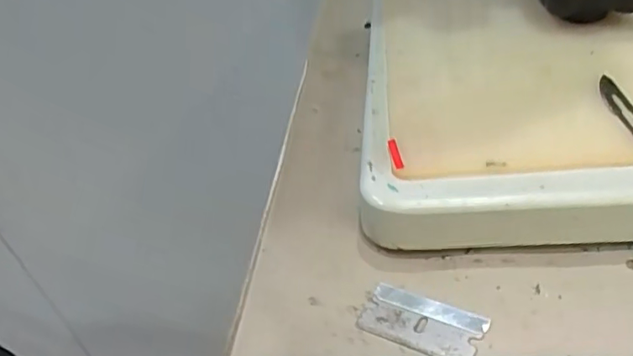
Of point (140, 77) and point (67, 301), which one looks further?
point (67, 301)

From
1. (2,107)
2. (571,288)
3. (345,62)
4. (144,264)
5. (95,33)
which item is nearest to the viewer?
(571,288)

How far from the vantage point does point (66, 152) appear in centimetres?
79.4

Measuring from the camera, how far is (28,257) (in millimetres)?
875

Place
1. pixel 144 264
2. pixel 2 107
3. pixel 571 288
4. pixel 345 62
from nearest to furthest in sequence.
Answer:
1. pixel 571 288
2. pixel 345 62
3. pixel 2 107
4. pixel 144 264

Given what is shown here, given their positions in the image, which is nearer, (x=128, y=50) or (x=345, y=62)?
(x=345, y=62)

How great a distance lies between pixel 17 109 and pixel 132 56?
6.79 inches

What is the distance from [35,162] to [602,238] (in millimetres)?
765

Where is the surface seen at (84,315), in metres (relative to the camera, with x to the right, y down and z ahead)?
(-0.351, 0.214, 0.919)

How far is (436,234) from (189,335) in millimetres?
822

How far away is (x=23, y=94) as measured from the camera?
2.422 ft

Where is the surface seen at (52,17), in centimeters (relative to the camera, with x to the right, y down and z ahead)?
(-27.2, -16.6, 66.5)

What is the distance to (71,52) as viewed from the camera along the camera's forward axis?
698 mm

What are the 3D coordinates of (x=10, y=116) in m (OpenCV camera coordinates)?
(-0.362, -0.070, 0.757)

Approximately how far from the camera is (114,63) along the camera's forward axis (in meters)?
0.699

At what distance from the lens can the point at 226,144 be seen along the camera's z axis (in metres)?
0.771

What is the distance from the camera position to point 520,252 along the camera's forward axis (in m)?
0.188

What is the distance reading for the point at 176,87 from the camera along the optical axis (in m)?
0.712

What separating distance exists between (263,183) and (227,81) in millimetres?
179

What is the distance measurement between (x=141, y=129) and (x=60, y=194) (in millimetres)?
161

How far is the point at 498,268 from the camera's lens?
0.184 meters

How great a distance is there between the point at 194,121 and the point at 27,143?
0.211m
